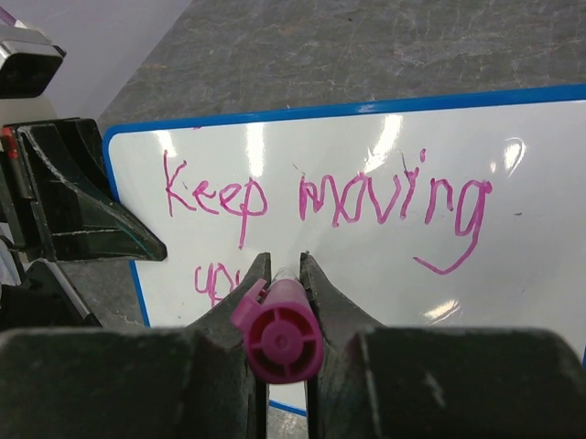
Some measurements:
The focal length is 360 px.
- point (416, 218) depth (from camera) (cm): 18.1
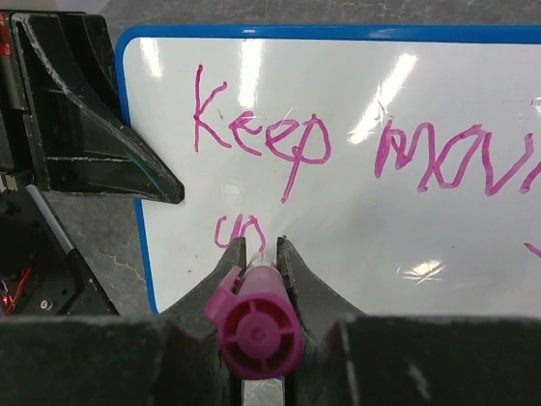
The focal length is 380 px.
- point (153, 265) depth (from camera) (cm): 26.8
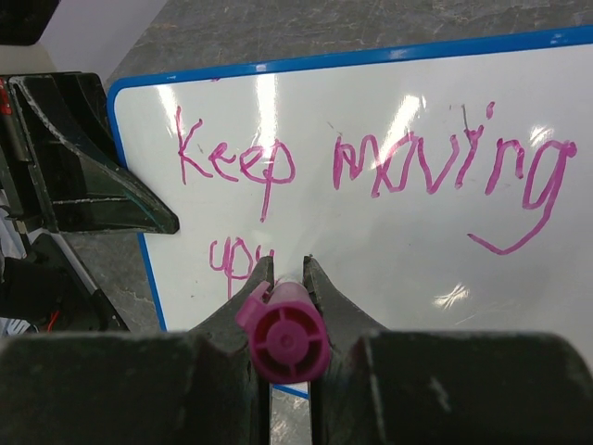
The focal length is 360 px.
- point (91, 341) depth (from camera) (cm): 3.5
